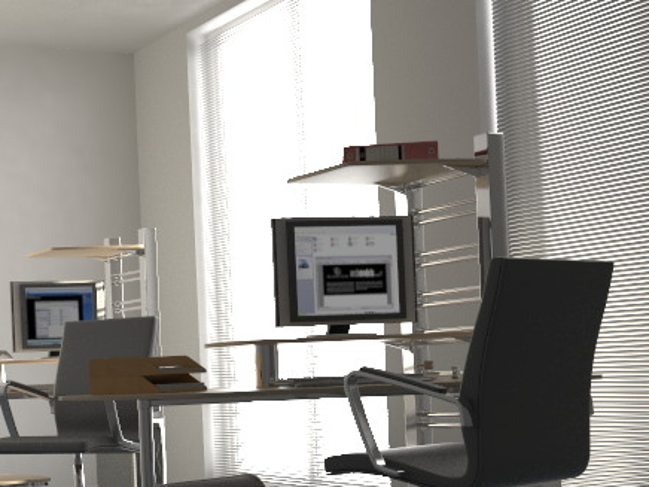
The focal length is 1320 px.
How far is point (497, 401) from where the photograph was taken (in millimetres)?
3417

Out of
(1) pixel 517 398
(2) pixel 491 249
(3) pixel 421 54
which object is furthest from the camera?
(3) pixel 421 54

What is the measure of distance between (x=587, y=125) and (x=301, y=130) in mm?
2237

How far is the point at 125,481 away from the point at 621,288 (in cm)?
269

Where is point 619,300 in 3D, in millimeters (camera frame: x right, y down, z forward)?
(1159, 231, 5403)

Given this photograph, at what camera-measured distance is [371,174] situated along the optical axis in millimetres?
4741

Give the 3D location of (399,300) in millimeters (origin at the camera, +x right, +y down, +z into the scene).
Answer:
(259, 200, 4677)

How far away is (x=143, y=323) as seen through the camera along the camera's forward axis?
579cm

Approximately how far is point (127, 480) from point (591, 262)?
362cm

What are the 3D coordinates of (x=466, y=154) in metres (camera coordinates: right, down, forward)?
(0.63, -0.39, 6.11)

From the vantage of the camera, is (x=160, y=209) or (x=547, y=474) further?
(x=160, y=209)

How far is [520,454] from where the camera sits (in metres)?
3.48

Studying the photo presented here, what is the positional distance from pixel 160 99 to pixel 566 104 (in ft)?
12.3

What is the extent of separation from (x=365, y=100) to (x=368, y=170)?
2.37 m

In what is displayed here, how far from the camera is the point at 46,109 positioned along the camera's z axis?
876cm

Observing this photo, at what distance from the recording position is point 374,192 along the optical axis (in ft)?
23.1

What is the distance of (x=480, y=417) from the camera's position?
3369 millimetres

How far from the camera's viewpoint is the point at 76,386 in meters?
5.79

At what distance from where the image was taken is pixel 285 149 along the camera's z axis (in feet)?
24.9

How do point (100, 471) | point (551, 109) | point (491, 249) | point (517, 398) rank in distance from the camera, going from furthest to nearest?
point (100, 471), point (551, 109), point (491, 249), point (517, 398)

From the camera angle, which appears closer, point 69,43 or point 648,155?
point 648,155

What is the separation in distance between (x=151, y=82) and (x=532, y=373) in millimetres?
5829

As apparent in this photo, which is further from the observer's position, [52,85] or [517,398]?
[52,85]
